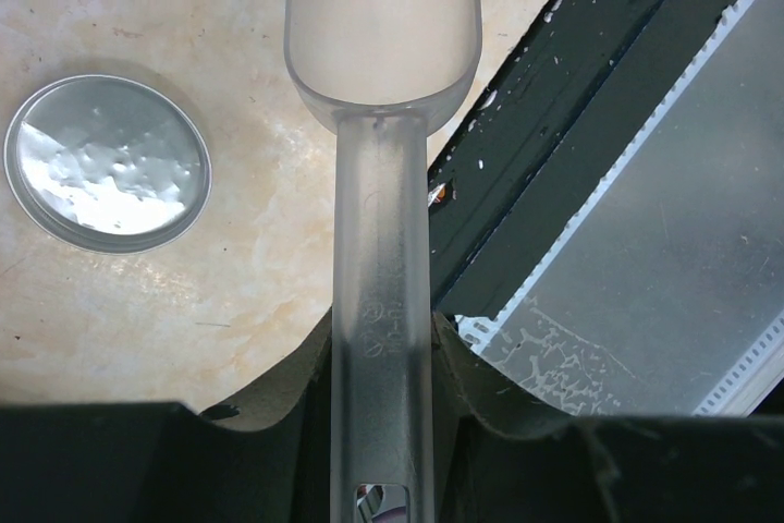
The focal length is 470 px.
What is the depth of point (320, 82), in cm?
12.8
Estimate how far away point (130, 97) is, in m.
0.22
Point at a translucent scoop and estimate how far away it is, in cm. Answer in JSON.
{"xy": [382, 55], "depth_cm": 12.4}
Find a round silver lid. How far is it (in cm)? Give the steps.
Position in the image: (107, 149)
Opposite edges: (107, 76), (107, 252)
Span in the image = 252 − 76 = 176 px
Actual span ≈ 8.5 cm
Distance from the camera = focal length × actual span ÷ span in the image = 470 × 8.5 ÷ 176 = 22.7 cm
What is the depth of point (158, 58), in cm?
21.7
